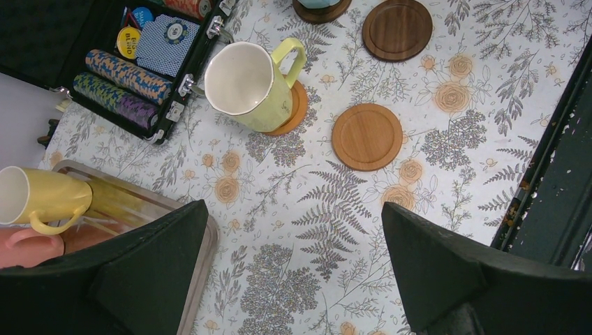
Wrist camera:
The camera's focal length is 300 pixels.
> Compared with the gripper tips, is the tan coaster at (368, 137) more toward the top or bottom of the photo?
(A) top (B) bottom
A
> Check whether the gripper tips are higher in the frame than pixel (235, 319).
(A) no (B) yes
B
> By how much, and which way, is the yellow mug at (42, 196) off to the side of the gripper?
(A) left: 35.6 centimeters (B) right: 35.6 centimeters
A
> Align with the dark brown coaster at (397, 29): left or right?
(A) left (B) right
B
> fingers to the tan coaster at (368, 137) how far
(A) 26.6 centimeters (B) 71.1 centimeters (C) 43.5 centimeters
A
